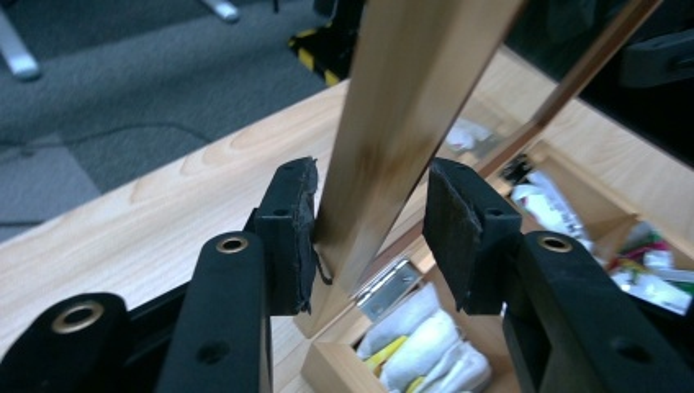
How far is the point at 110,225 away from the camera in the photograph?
0.25 metres

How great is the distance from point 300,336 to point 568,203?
21.7cm

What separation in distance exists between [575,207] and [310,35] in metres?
1.50

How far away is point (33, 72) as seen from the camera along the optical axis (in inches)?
46.59

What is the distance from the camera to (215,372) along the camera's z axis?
0.05 metres

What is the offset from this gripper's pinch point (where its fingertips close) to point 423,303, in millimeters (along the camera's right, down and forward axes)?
(32, 57, 85)

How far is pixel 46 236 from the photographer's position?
0.773 feet

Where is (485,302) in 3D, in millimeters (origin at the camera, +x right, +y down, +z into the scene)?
(34, 26, 87)

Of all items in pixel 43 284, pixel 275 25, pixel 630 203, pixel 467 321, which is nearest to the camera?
pixel 467 321

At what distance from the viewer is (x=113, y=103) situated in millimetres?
1192

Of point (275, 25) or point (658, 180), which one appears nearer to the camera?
point (658, 180)

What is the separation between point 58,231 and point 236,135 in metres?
0.15

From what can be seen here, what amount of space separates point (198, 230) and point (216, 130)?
103.7 cm

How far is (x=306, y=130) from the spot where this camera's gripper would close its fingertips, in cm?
24.0

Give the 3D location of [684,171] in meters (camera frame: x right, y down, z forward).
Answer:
(0.386, -0.029, 0.403)

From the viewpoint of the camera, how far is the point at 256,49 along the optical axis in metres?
1.50

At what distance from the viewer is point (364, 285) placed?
0.17 meters

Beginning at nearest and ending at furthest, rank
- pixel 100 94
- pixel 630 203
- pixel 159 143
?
pixel 630 203, pixel 159 143, pixel 100 94

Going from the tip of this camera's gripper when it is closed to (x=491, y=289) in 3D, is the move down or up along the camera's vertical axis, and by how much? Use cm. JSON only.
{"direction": "down", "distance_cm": 2.0}

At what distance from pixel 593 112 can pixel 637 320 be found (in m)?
0.49

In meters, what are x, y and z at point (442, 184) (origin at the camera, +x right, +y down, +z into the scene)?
(0.026, -0.003, 0.097)

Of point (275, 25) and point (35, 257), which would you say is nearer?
point (35, 257)

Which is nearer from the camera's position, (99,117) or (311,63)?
(99,117)

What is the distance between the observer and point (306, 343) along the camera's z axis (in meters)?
0.22

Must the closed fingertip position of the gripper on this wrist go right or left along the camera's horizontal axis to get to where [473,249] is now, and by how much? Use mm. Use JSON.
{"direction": "right", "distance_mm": 19}

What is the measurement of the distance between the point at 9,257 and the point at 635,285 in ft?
1.31

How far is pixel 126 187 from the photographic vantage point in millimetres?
268
